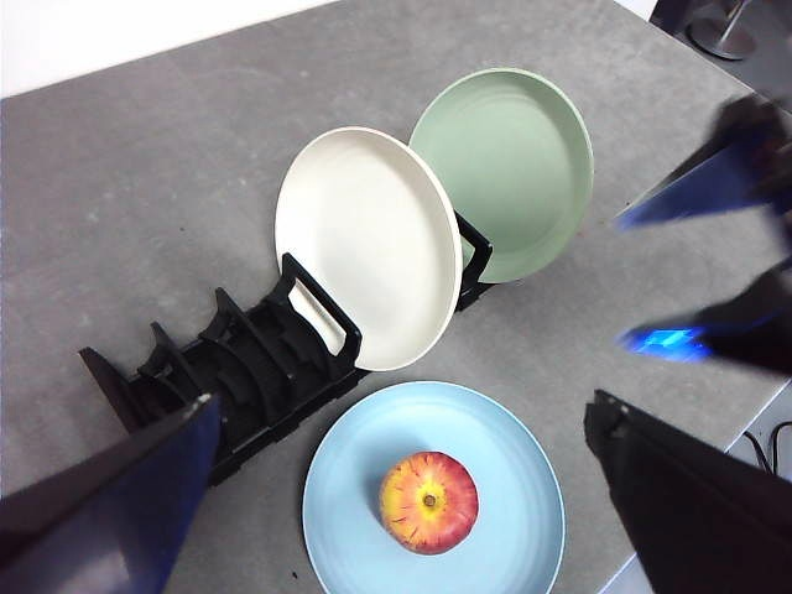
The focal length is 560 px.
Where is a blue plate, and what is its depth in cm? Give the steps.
Location: (510, 553)
Edge pixels: (306, 488), (558, 488)
Span in the image = 558 - 306 = 252 px
True span ≈ 20.0 cm
Depth = focal length * true span / span in the image = 560 * 20.0 / 252 = 44.4 cm
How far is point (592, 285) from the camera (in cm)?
60.8
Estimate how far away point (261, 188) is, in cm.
63.1
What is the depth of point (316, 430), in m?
0.482
